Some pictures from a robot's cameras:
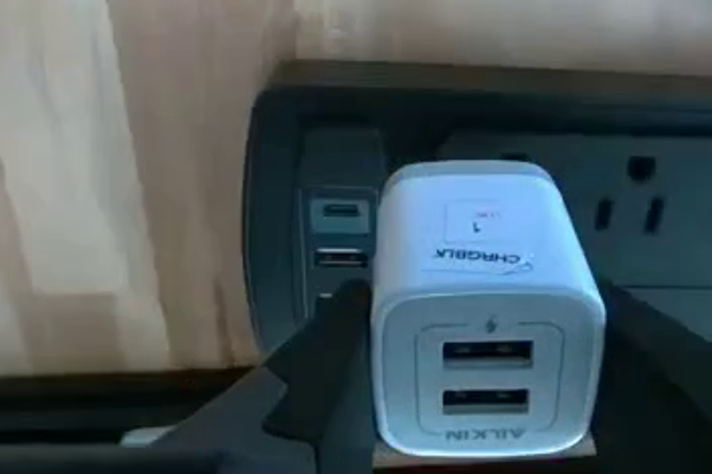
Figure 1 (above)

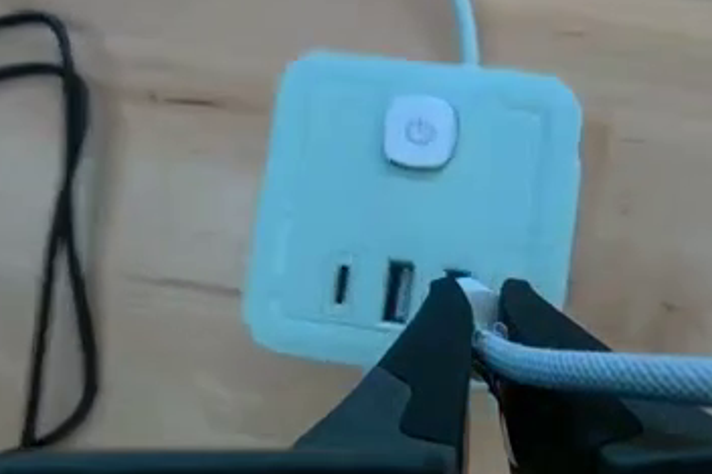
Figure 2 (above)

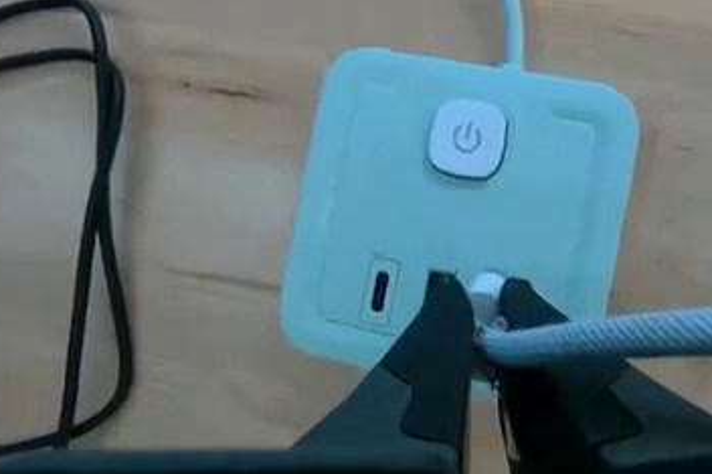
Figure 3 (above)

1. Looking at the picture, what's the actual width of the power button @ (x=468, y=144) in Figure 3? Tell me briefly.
Around 1.5 centimeters, I'd say.
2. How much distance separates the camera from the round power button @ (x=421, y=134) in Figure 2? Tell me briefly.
Roughly 13.8 centimeters from the viewpoint.
